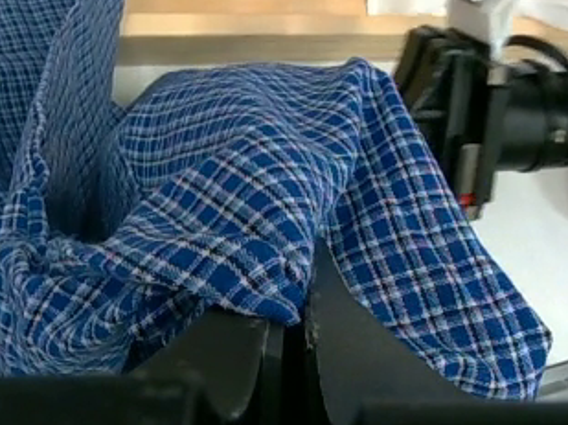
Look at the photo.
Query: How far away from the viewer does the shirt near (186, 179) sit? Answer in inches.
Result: 5.4 in
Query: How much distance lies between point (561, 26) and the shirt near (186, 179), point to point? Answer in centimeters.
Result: 56.7 cm
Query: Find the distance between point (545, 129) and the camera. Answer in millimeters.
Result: 388 mm
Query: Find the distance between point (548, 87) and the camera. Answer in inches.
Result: 15.3 in
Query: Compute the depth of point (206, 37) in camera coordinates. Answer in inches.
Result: 19.0 in
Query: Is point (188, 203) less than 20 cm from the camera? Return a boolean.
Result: true
